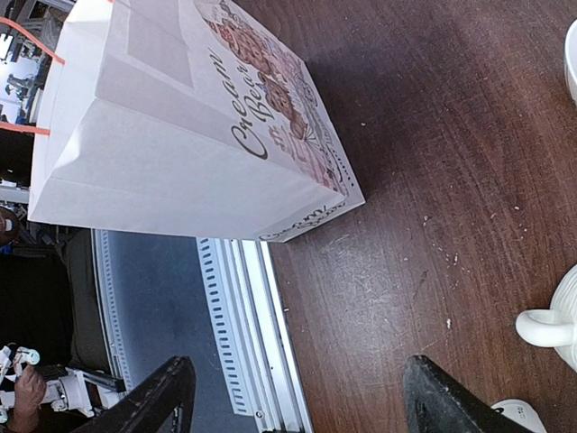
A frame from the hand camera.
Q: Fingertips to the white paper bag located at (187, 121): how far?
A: 4.3 inches
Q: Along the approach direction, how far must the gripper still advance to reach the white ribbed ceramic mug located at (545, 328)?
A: 1.8 inches
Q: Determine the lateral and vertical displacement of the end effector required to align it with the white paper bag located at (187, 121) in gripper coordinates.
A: Left 1.8 inches and up 2.9 inches
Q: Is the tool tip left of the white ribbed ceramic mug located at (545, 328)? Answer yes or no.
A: Yes
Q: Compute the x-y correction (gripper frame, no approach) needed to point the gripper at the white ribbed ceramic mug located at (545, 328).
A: Right 6.8 inches and down 1.8 inches
